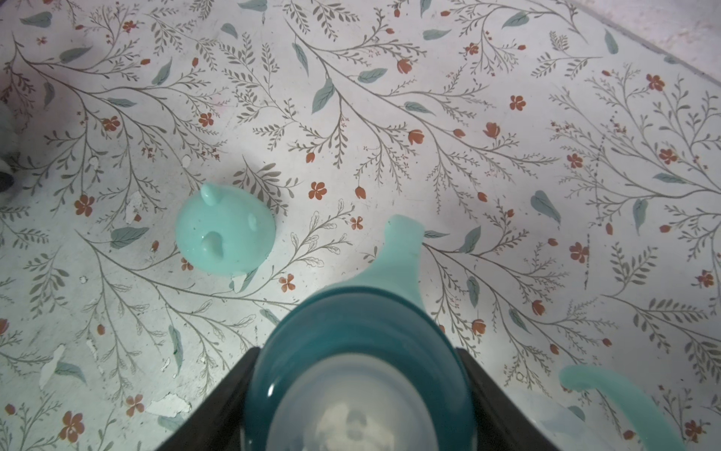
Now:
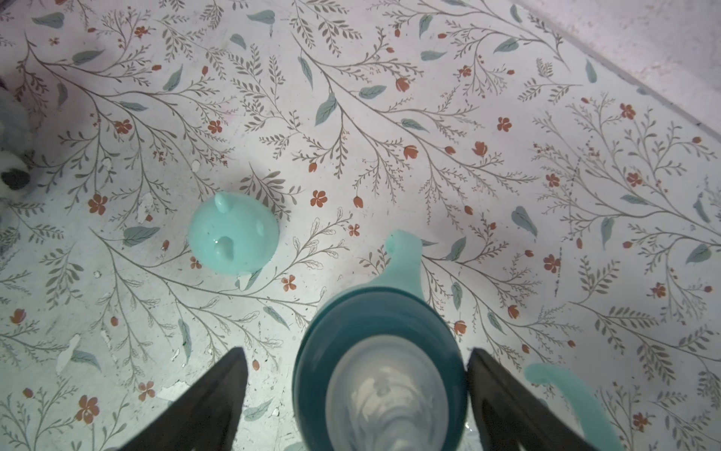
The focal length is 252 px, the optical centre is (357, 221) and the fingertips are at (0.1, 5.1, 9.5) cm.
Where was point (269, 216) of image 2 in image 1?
[264, 211]
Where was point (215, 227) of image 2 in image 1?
[202, 221]
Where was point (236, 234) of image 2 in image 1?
[225, 229]
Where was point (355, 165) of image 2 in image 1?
[356, 153]
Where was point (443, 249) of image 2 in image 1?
[456, 241]
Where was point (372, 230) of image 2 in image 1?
[376, 222]
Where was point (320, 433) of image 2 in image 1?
out of view
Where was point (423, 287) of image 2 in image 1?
[429, 283]
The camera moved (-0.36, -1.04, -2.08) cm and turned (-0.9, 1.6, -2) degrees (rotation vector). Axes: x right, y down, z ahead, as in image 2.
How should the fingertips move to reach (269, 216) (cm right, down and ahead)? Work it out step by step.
In image 1: (264, 211)
Lens distortion: small
Corrected for the turn = (264, 211) rotated by (0.9, -1.6, 2) degrees = (256, 204)
Parallax in x = 256 − 269 = -13 px
Pixels from centre = 256 − 357 = -101 px
Depth = (focal length × move right − pixels from centre × move ahead) / parallax = (252 × (-0.36) − (-101) × (-2.08)) / (-13) = (-90.72 − 210.08) / (-13) = -300.8 / (-13) = 23.1 cm
Right of the camera = (x − centre x) × depth / focal length = (269 − 357) × 23.1 / 252 = -8.1 cm
Down from the camera = (y − centre y) × depth / focal length = (216 − 221) × 23.1 / 252 = -0.5 cm
Offset = (right, down, depth) − fingertips = (-8.1, -0.5, 23.1) − (0.1, 5.1, 9.5) = (-8.2, -5.6, 13.6) cm
If I closed now, would that point be between the fingertips? no
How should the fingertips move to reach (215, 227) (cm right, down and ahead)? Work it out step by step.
In image 1: (202, 221)
Lens distortion: small
Corrected for the turn = (202, 221) rotated by (0.9, -1.6, 2) degrees = (192, 211)
Parallax in x = 192 − 215 = -23 px
Pixels from centre = 192 − 357 = -165 px
Depth = (focal length × move right − pixels from centre × move ahead) / parallax = (252 × (-0.36) − (-165) × (-2.08)) / (-23) = (-90.72 − 343.2) / (-23) = -433.92 / (-23) = 18.9 cm
Right of the camera = (x − centre x) × depth / focal length = (215 − 357) × 18.9 / 252 = -10.6 cm
Down from the camera = (y − centre y) × depth / focal length = (227 − 221) × 18.9 / 252 = 0.4 cm
Offset = (right, down, depth) − fingertips = (-10.6, 0.4, 18.9) − (0.1, 5.1, 9.5) = (-10.7, -4.7, 9.4) cm
If I closed now, would that point be between the fingertips? no
